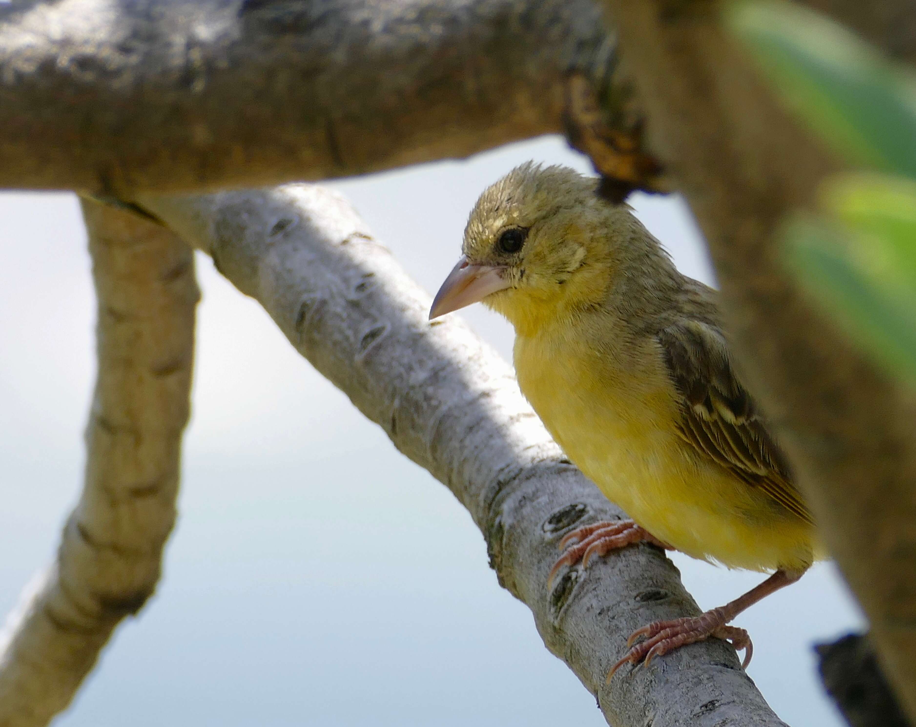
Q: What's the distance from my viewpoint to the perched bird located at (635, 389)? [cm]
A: around 24.2 cm
